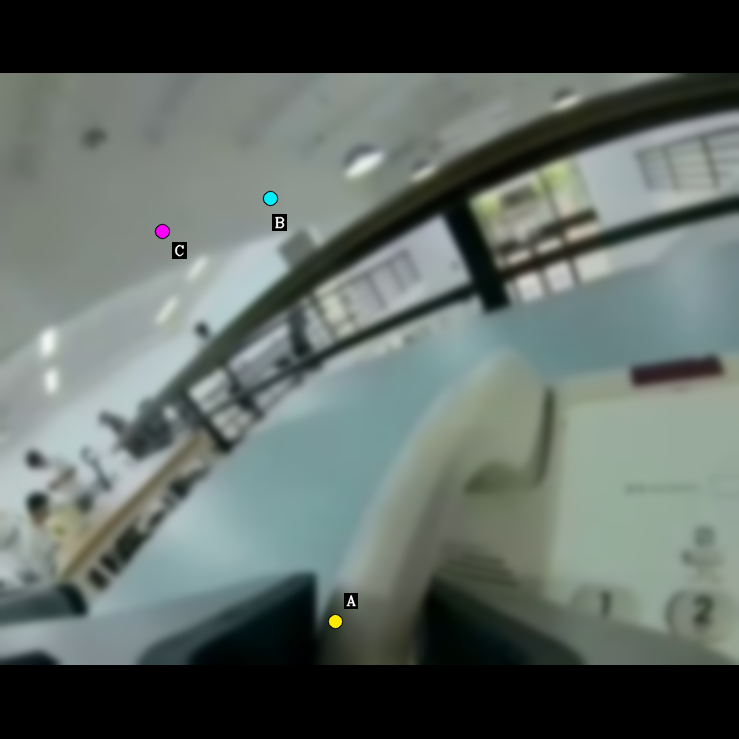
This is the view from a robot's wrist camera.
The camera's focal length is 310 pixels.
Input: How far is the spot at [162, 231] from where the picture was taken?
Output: 324 centimetres.
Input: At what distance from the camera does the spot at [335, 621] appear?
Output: 8 centimetres.
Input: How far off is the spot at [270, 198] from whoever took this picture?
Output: 449 centimetres.
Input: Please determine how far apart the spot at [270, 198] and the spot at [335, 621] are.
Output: 540 centimetres.
